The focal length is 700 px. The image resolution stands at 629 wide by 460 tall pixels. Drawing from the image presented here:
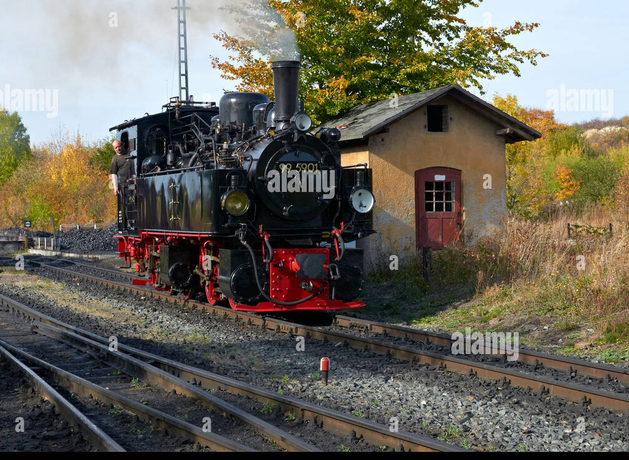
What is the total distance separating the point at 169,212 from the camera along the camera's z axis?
12.4 meters

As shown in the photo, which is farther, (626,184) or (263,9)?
(626,184)

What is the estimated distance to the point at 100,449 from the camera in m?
5.38

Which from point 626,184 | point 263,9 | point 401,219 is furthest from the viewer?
point 626,184

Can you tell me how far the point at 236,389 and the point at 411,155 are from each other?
31.5 ft

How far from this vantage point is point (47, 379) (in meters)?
7.85

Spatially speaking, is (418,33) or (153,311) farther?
(418,33)

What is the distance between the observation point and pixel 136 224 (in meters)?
14.9

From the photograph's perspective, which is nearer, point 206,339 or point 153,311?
point 206,339

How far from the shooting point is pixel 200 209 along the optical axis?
10.9 metres

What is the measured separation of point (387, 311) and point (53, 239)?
64.7ft

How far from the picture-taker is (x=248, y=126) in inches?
476

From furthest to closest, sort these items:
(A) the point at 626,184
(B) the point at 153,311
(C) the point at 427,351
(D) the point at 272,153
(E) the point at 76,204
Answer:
(E) the point at 76,204 → (A) the point at 626,184 → (B) the point at 153,311 → (D) the point at 272,153 → (C) the point at 427,351

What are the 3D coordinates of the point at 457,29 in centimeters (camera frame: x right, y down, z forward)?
(446, -623, 2170)

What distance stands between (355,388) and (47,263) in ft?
60.9

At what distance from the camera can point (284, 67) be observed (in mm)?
10572

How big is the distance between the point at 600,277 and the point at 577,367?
2977 millimetres

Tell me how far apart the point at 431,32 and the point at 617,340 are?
1472cm

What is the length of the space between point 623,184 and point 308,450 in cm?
2674

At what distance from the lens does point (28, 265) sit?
2319 centimetres

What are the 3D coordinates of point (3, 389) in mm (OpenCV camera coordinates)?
(-3327, 1709, 7470)

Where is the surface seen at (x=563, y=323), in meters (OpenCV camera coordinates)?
(3.51, 1.31, 9.98)

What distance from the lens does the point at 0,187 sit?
170 ft
